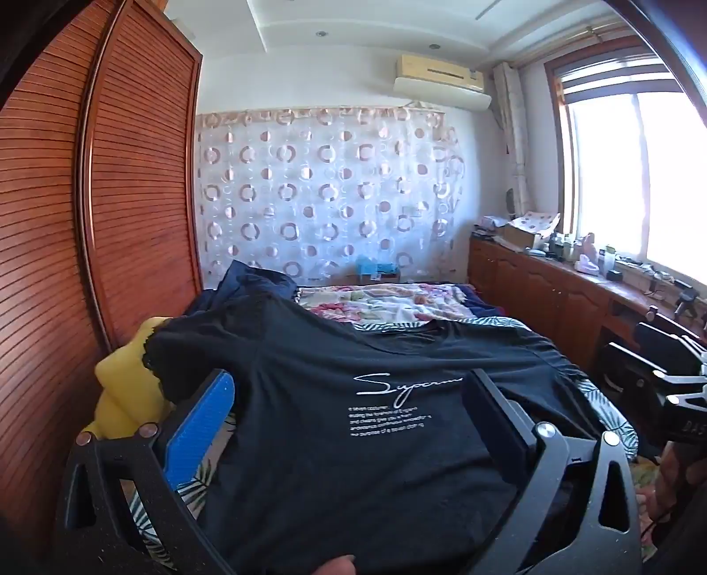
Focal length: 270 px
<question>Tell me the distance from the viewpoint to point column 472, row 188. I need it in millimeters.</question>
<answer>2081 millimeters.</answer>
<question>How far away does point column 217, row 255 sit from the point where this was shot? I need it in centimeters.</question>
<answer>212.6 centimeters.</answer>
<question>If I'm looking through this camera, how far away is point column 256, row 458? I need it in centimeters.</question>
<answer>24.3 centimeters.</answer>
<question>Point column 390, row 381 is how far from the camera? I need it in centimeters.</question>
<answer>38.0 centimeters.</answer>
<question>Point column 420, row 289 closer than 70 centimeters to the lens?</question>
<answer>No.</answer>
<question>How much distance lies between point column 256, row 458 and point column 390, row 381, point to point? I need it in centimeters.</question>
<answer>21.6 centimeters.</answer>
